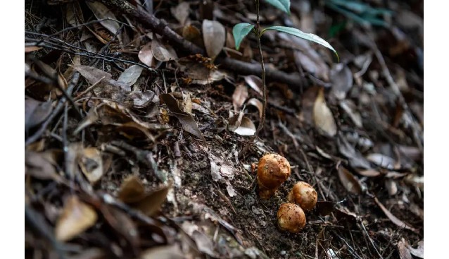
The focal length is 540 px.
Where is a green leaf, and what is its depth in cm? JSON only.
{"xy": [302, 36], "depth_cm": 54.7}
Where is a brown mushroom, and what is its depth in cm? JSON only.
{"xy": [272, 173], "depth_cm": 55.4}
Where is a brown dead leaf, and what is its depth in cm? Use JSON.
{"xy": [324, 116], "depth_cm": 74.1}
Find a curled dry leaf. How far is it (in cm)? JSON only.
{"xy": [143, 196], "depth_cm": 47.4}
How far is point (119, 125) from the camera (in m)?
0.521
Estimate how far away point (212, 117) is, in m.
0.628
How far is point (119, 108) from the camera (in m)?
0.533
